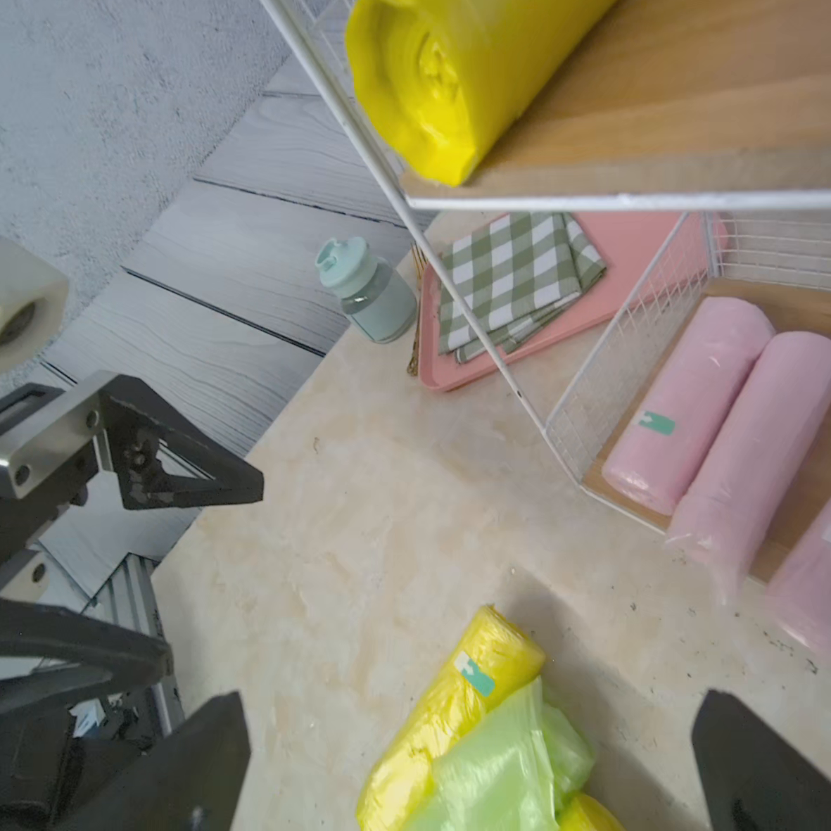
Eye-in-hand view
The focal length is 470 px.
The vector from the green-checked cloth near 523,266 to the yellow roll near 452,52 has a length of 38.6 cm.
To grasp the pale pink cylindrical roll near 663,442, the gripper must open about 4.4 cm.
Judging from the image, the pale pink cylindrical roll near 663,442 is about 13.3 cm long.
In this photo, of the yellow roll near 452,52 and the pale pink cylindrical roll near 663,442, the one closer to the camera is the yellow roll.
